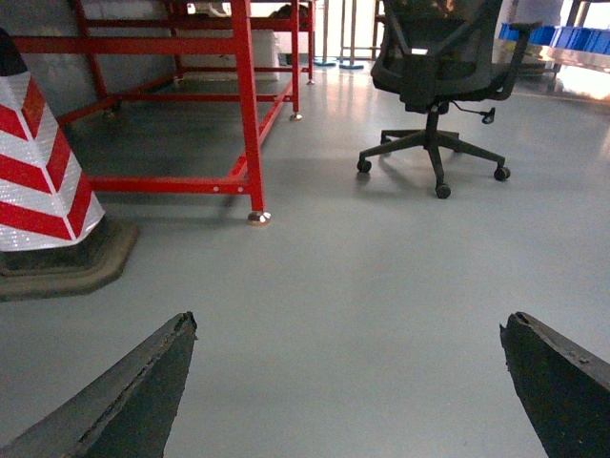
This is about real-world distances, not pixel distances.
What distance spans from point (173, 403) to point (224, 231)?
1224 mm

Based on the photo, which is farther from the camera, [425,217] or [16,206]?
[425,217]

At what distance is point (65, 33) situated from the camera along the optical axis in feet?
7.207

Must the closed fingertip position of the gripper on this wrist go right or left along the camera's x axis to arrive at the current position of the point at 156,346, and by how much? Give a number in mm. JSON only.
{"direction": "left", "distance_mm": 43}

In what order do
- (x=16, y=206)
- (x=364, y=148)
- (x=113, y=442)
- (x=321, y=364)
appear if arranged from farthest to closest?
(x=364, y=148)
(x=16, y=206)
(x=321, y=364)
(x=113, y=442)

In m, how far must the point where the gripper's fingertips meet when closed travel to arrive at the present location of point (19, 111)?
1.082

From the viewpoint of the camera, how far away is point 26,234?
98.8 centimetres

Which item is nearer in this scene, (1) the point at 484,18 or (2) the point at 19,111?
(2) the point at 19,111

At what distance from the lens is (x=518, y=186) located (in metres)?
1.606

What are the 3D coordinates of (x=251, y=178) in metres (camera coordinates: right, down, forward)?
(-0.196, -0.189, 1.239)

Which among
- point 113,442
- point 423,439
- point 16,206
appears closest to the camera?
point 113,442

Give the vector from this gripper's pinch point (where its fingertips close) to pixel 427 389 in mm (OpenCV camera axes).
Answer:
(226, 287, 672)

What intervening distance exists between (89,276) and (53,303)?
10.4 cm

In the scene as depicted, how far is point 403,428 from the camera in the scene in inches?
27.79

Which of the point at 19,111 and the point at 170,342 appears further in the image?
the point at 19,111

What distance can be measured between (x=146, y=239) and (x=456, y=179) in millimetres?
1269

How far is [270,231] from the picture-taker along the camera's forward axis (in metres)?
1.285

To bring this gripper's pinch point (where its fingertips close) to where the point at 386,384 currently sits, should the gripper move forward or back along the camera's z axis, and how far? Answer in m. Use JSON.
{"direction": "forward", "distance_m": 0.683}

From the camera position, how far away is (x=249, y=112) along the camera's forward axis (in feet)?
3.679

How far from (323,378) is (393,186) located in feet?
3.294

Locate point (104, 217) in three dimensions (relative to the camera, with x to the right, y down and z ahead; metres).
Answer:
(-0.641, -0.063, 1.178)

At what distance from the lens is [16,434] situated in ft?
2.244

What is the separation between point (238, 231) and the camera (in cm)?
128.6

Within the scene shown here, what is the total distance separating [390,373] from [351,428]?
0.152 metres

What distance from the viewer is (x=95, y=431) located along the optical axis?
0.065m

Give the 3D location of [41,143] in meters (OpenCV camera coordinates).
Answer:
(-0.664, -0.231, 0.934)

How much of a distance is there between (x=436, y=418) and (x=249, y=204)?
3.255ft
